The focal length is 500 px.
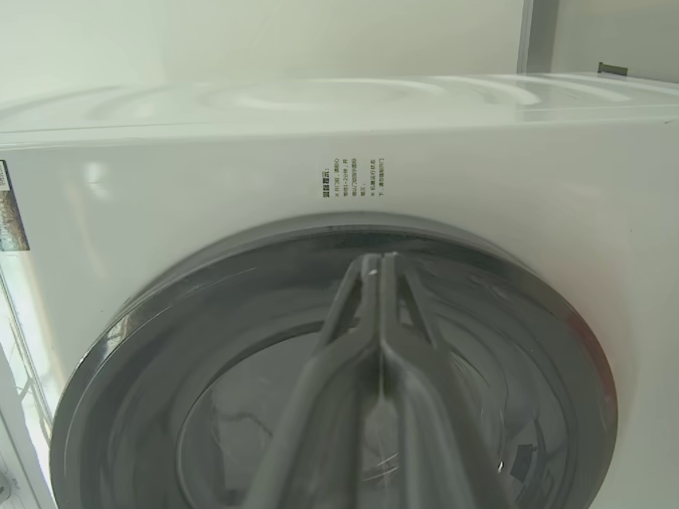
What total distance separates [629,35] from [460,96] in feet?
1.340

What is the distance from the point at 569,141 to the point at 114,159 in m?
0.328

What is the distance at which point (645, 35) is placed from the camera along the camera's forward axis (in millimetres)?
650

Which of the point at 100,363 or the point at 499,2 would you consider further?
the point at 499,2

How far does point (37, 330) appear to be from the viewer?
404mm

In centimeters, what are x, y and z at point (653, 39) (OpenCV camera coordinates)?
(43.4, -30.0, 63.7)

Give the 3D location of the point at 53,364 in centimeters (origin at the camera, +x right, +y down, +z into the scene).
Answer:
(-22.2, 8.6, 41.5)

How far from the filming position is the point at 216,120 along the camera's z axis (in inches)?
15.19

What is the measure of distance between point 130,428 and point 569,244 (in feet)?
1.266

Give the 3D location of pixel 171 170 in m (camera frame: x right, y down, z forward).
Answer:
(-0.115, -0.058, 0.361)

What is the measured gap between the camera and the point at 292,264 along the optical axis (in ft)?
1.205

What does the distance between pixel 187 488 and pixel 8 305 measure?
0.216m

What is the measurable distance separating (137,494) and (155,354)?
14.8 cm

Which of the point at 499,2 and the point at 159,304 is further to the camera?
the point at 499,2

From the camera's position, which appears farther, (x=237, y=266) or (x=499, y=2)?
(x=499, y=2)

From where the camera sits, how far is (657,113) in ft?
1.235

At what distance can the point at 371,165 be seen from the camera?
1.189 feet

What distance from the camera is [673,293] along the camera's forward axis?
0.409m

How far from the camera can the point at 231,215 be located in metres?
0.373

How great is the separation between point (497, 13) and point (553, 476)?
78.5 cm

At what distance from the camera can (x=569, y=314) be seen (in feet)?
1.268
